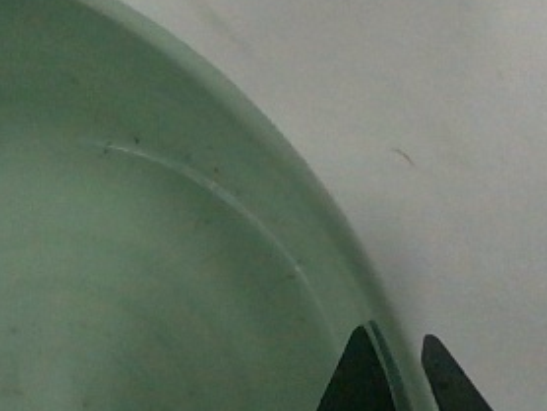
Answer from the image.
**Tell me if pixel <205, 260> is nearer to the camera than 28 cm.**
Yes.

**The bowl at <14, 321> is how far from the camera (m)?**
0.118

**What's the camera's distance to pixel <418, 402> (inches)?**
3.2

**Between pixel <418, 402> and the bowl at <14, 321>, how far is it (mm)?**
64

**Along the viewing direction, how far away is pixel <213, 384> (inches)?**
4.5

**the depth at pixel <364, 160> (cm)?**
13.0

